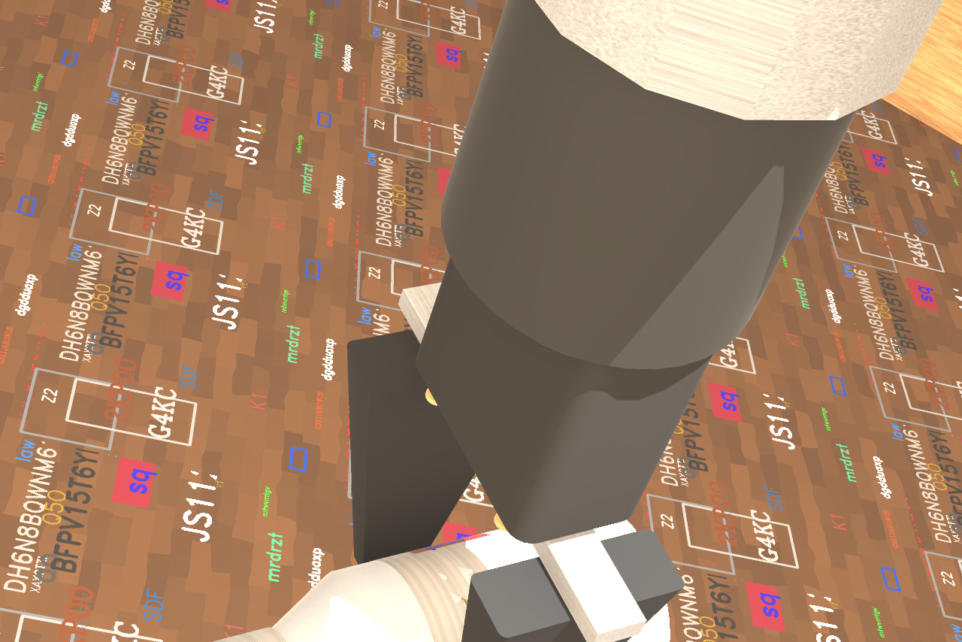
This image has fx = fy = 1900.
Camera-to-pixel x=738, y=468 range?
237 cm.
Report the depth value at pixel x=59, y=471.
202 cm.
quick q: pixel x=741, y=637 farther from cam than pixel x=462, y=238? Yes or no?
Yes.
